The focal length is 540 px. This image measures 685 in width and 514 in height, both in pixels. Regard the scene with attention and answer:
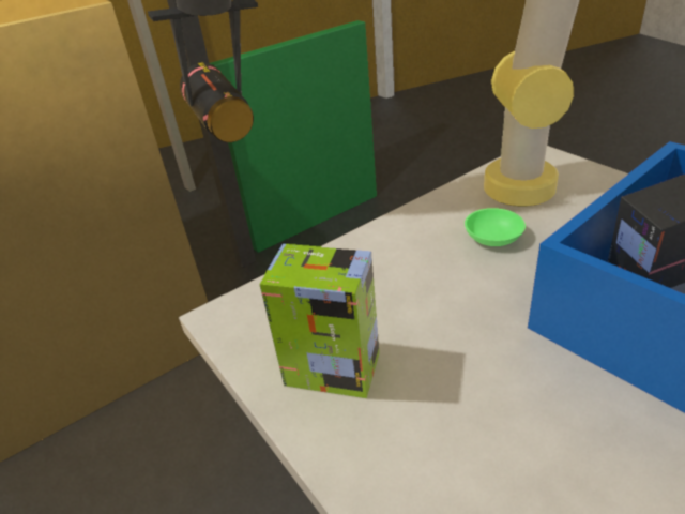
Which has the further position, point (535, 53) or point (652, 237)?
point (535, 53)

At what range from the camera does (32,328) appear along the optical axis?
153.4 cm

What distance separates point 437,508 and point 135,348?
59.58 inches

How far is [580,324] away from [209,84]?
21.40 inches

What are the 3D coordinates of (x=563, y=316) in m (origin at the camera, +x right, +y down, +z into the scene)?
(0.235, 0.063, 0.576)

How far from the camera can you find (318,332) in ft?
1.717

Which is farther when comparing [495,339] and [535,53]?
[535,53]

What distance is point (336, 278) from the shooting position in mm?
499

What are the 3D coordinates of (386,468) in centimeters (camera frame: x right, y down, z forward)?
(4.1, 19.6, 50.1)

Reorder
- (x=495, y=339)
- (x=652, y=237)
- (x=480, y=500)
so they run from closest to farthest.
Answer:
(x=480, y=500), (x=652, y=237), (x=495, y=339)

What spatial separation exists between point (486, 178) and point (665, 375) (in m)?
0.421

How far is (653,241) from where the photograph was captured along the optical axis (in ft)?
1.767

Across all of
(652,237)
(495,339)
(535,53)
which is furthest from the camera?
(535,53)

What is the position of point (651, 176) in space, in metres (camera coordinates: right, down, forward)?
(0.380, -0.099, 0.666)

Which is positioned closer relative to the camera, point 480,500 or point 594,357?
point 480,500

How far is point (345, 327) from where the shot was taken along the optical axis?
509 millimetres

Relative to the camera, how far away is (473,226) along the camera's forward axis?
0.784m

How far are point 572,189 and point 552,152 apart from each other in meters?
0.130

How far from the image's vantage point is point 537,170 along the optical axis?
32.33 inches

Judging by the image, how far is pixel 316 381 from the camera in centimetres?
57.1

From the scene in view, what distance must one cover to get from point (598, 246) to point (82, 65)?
4.086 ft

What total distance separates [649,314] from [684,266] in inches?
4.73

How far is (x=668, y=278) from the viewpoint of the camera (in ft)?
1.905
